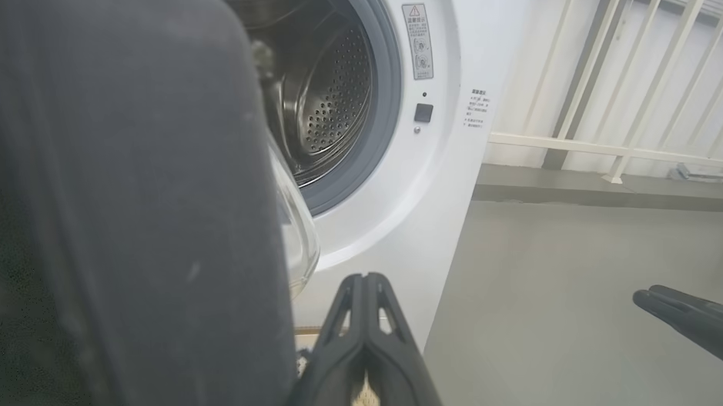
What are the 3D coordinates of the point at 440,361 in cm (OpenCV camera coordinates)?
(14.6, 29.8, 69.9)

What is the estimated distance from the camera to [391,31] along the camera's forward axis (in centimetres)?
42.0

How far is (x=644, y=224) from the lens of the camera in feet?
4.567

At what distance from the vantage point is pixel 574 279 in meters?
1.012

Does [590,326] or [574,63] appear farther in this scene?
[574,63]

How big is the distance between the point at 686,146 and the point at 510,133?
2.316 feet

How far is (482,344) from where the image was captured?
756 millimetres

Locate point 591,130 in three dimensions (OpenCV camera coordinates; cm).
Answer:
(87.2, -27.6, 142.1)

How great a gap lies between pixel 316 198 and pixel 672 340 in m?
0.904

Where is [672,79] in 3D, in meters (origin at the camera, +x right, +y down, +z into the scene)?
(1.092, -0.436, 1.291)

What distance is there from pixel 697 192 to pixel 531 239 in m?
0.898

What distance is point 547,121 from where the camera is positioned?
1432 millimetres

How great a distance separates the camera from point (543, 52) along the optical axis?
1.316 metres

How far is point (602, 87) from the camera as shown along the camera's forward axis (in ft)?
4.320

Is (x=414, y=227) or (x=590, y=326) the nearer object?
(x=414, y=227)

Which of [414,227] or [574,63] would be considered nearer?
[414,227]

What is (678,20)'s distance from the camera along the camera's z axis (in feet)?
3.896

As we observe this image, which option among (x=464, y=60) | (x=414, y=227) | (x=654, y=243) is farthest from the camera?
(x=654, y=243)

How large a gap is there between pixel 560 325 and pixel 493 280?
187 millimetres

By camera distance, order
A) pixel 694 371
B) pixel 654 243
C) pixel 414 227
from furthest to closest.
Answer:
pixel 654 243 → pixel 694 371 → pixel 414 227

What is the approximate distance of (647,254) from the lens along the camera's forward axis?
3.863 ft

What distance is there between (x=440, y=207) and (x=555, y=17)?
1.103 m

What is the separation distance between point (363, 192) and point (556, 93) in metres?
1.182
